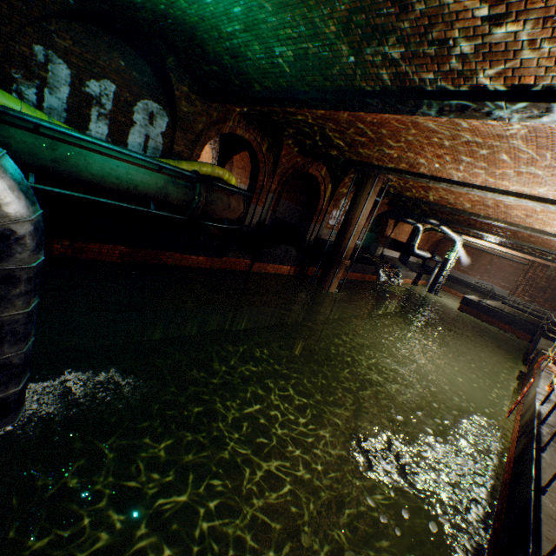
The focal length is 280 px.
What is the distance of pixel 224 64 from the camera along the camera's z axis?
6574 mm

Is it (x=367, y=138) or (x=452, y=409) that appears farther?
(x=452, y=409)

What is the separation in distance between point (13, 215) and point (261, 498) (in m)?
8.40

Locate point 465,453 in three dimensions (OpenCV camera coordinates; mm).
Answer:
(7445, 6961, 11055)

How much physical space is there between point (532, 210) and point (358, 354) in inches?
456

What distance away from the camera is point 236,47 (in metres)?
5.67

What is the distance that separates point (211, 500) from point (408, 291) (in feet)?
86.3

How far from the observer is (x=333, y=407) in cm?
1226

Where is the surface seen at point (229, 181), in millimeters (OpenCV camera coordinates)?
(-1841, -3699, 10617)

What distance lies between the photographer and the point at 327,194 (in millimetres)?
16750

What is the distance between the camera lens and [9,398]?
3070mm

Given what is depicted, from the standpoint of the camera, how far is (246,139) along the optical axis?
1199 cm

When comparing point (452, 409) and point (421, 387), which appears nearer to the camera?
point (452, 409)

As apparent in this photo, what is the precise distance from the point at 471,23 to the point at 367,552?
10086mm

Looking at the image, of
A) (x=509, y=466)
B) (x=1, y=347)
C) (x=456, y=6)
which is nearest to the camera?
(x=1, y=347)

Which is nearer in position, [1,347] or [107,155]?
[1,347]

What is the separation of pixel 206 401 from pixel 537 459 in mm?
8724

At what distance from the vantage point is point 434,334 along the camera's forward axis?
27.3m

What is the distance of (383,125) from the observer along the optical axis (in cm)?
707

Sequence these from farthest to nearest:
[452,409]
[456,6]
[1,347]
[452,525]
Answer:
[452,409] > [452,525] > [456,6] > [1,347]

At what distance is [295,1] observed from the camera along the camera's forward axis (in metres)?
3.86

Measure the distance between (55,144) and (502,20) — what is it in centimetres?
673

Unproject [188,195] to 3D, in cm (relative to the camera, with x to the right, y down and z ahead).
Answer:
(-225, -208, 697)
